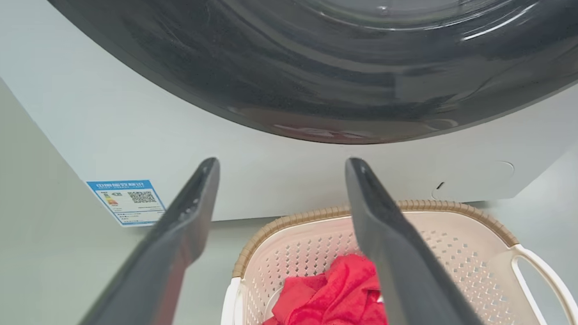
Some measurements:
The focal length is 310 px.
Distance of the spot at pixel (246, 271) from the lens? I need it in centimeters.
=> It's 29.1 centimeters away.
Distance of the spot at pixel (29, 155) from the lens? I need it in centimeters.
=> It's 53.0 centimeters away.
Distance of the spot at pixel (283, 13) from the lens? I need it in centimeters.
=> It's 21.2 centimeters away.
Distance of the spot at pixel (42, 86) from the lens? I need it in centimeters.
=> It's 23.8 centimeters away.
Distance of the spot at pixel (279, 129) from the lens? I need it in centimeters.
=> It's 26.6 centimeters away.
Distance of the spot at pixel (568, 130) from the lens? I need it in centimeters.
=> It's 34.9 centimeters away.
